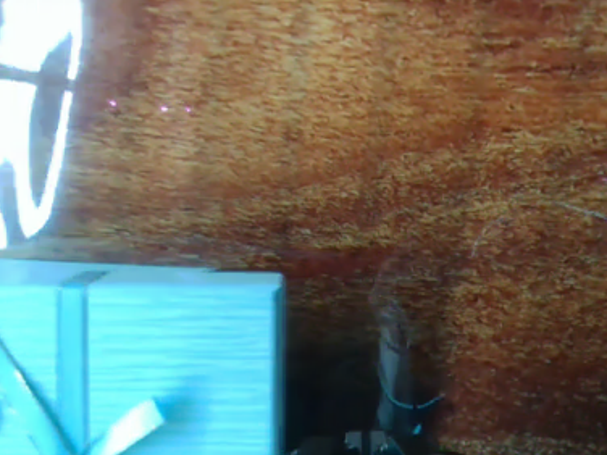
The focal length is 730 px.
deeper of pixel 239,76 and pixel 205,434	pixel 239,76
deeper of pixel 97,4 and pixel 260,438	pixel 97,4
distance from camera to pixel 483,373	0.311 metres
